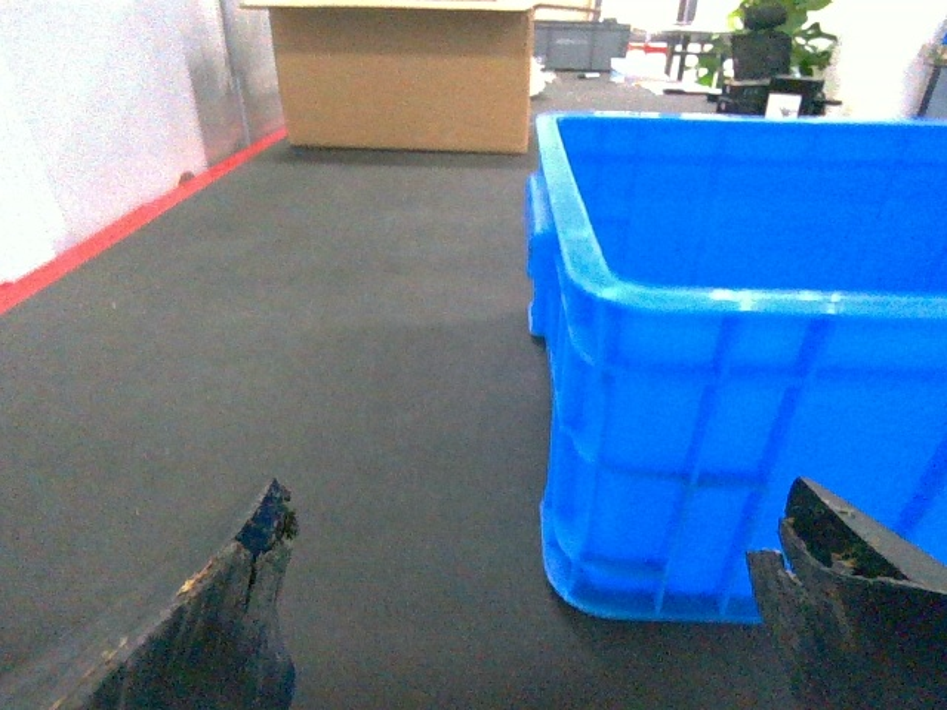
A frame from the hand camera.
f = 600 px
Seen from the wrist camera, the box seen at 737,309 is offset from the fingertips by 69 millimetres right.
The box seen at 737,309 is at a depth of 189 millimetres.
